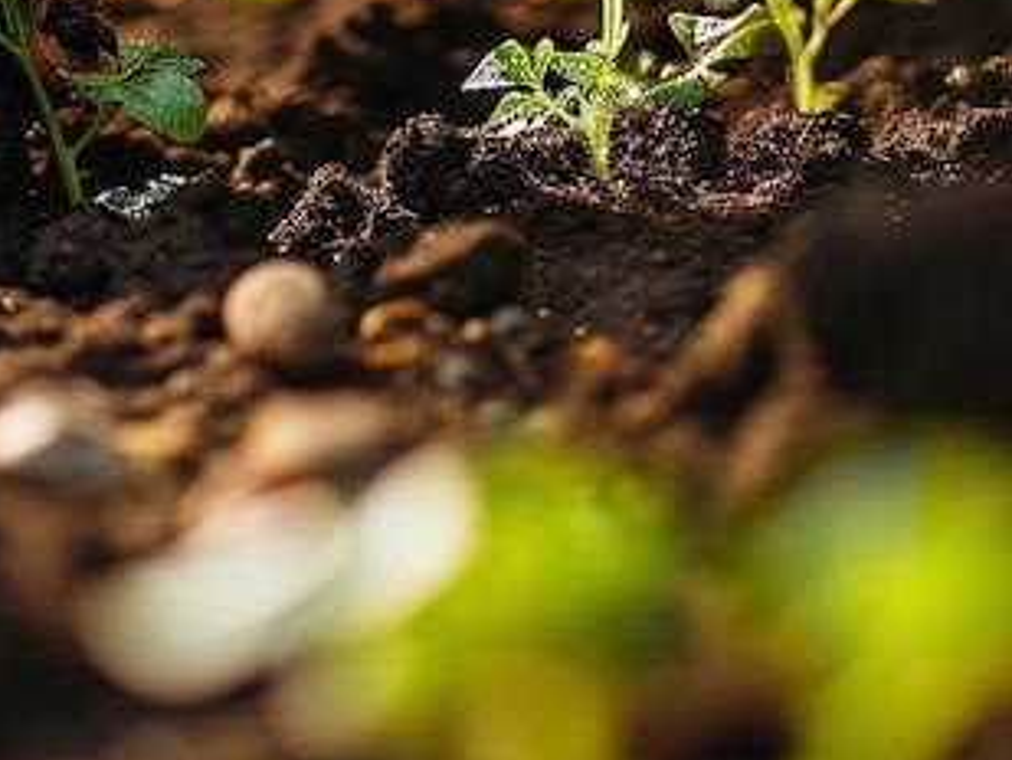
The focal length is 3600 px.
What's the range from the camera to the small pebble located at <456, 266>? 64 cm
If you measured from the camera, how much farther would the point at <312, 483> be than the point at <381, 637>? 9 cm
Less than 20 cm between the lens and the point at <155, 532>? No
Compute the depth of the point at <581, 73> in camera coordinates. 69 cm
